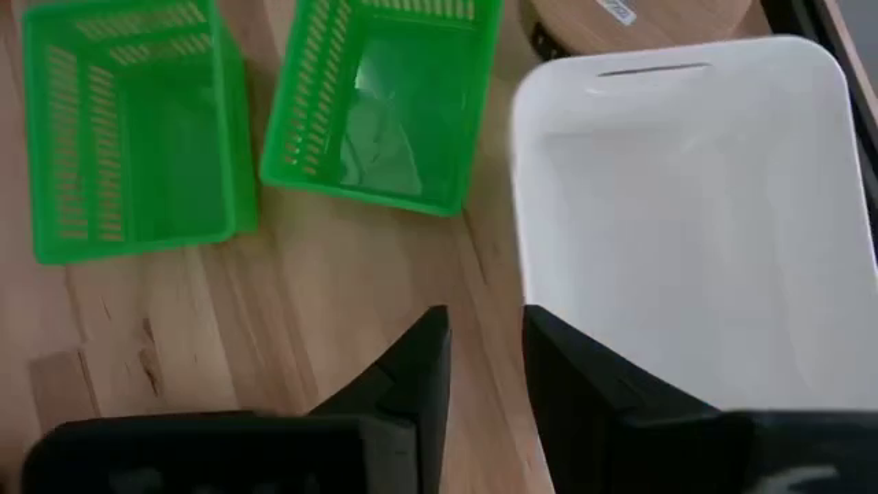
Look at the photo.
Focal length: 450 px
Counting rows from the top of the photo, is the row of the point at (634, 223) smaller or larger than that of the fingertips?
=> smaller
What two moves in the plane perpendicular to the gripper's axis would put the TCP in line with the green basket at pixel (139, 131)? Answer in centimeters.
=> 22.3 centimeters left, 2.5 centimeters up
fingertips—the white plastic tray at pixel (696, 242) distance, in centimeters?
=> 22.2 centimeters
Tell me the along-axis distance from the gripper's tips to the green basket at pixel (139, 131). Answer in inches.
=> 8.6 inches
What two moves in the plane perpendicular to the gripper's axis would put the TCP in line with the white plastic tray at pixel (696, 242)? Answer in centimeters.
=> 14.5 centimeters right, 3.7 centimeters down
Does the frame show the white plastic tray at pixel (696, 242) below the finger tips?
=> no
